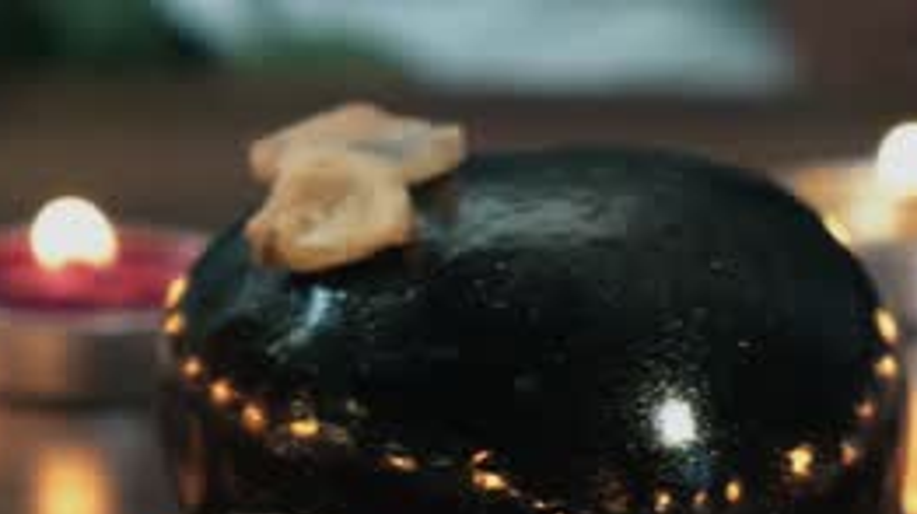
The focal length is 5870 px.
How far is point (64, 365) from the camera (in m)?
0.658
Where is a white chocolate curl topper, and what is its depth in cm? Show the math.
Position in the image: (344, 183)
Edges: (246, 239), (460, 127)
Apparent size = √((460 − 246)² + (239 − 127)²) = 242 px
Physical size ≈ 2.3 cm
Distance = focal length × physical size / apparent size = 5870 × 2.3 / 242 = 55.8 cm
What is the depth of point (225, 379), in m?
0.560
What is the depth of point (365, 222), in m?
0.552
